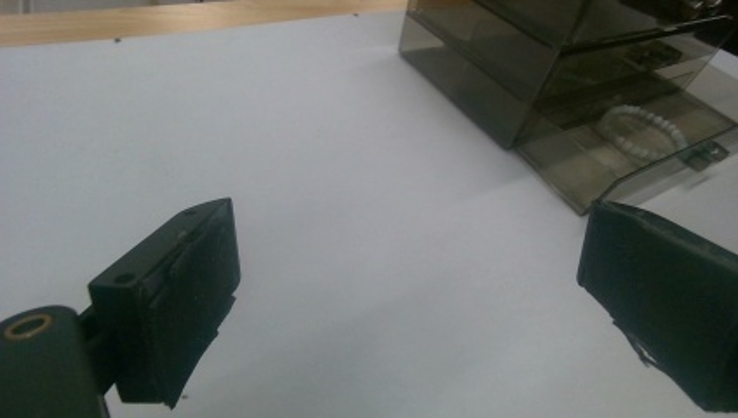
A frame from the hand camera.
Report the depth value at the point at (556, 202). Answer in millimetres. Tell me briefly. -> In camera coordinates, the point at (556, 202) has a depth of 222 millimetres.
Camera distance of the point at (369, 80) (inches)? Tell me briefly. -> The distance between the lens and the point at (369, 80) is 11.1 inches.
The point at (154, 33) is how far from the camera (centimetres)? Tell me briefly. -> The z-distance from the camera to the point at (154, 33) is 29.7 centimetres.
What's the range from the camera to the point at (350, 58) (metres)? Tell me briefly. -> From where the picture was taken, the point at (350, 58) is about 0.303 metres away.
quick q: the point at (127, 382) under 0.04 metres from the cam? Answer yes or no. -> No.
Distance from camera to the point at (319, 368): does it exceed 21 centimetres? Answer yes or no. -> No.
